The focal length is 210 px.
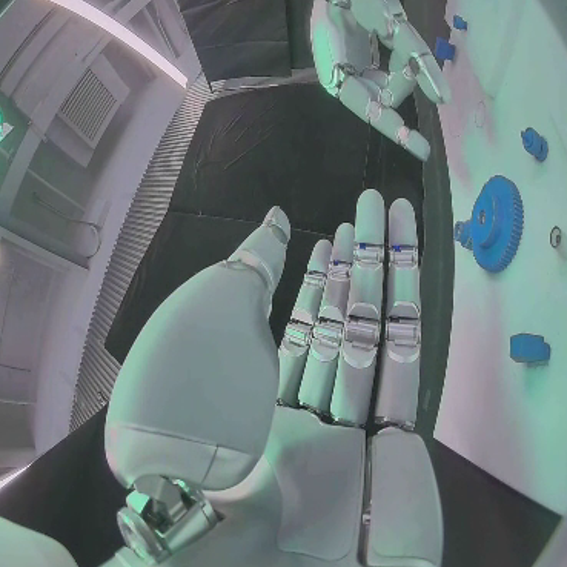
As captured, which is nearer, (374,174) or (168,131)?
(374,174)

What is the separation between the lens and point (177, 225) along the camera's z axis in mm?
1007

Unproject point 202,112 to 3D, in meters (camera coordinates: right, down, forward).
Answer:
(-0.547, -0.976, 1.210)

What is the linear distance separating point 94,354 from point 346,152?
1.75m

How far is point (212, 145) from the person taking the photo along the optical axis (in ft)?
3.52

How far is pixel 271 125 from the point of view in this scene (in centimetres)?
96.1

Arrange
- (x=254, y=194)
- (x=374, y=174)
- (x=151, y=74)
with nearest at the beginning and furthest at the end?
(x=374, y=174) → (x=254, y=194) → (x=151, y=74)

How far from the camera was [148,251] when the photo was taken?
1.03m

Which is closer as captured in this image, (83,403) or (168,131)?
(83,403)

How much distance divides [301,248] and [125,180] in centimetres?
153.7

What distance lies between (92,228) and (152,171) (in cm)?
64.3

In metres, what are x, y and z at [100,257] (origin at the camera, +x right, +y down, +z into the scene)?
(-1.362, -0.165, 1.170)

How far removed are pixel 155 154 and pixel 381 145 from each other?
60.89 inches

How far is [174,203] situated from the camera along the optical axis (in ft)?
3.48

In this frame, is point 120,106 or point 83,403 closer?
point 83,403

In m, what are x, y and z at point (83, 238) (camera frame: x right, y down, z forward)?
(-1.602, -0.302, 1.171)

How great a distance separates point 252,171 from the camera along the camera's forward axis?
92.5cm

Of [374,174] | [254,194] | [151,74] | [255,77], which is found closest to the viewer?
[374,174]

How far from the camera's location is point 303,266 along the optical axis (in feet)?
2.44

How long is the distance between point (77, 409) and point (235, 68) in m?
2.21

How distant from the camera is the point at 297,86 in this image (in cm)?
98.2

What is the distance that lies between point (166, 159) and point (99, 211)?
696mm

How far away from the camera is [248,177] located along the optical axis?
924 millimetres
